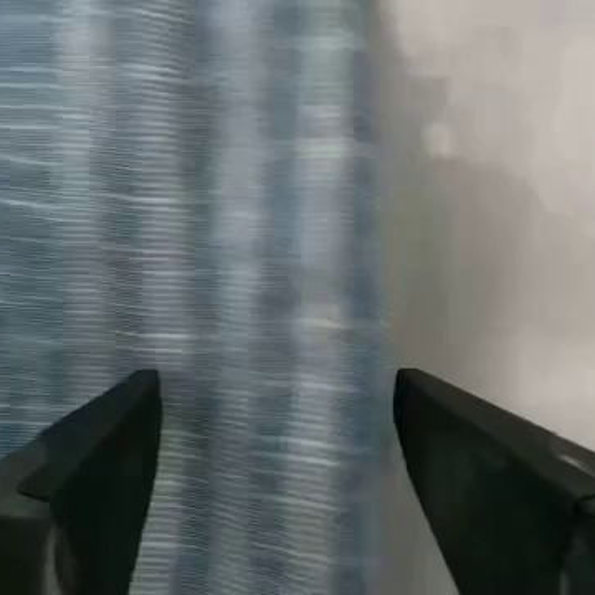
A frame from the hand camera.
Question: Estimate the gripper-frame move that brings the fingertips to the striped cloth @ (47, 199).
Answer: Left: 47 mm / up: 38 mm / forward: 14 mm.

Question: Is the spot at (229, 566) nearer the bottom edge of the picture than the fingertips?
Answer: Yes.

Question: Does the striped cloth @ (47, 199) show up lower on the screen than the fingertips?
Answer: No.

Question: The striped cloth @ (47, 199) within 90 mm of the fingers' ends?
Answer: Yes.

